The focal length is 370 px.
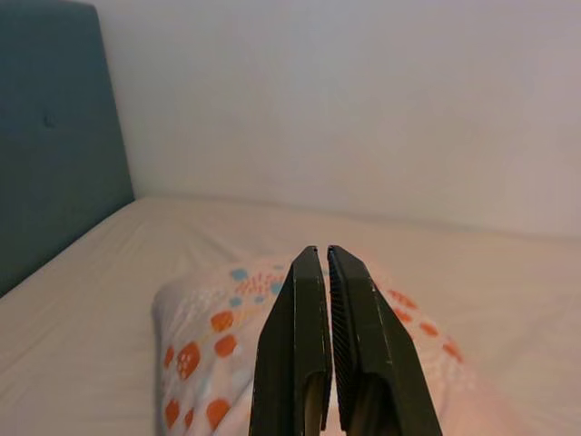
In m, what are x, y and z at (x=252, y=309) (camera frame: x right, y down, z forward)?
(-0.047, 0.119, 0.459)

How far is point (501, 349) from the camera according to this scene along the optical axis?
0.62 m

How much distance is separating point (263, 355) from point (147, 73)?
952 mm

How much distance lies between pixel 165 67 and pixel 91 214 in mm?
387

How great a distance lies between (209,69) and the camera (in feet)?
2.83

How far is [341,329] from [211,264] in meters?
0.72

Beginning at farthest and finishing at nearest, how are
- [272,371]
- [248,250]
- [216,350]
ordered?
[248,250] → [216,350] → [272,371]

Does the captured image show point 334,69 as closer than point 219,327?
No

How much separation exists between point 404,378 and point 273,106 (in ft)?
2.84

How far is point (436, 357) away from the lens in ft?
1.28

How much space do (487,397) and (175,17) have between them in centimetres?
89.6

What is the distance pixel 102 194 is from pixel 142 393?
0.55m

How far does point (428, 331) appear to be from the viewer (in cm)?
43.9

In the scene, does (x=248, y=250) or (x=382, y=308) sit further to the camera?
(x=248, y=250)

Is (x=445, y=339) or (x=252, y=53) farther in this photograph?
(x=252, y=53)

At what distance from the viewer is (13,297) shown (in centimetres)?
64.0

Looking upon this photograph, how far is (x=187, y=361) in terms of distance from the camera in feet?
1.39

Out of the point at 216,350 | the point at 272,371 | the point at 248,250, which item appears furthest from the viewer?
the point at 248,250

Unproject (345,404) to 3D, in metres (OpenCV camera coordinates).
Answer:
(0.011, 0.040, 0.077)

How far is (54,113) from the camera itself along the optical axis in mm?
733

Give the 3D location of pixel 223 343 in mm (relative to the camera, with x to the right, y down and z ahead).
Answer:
(-76, 148, 418)

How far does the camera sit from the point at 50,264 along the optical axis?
2.403ft

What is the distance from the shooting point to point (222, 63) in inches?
33.64
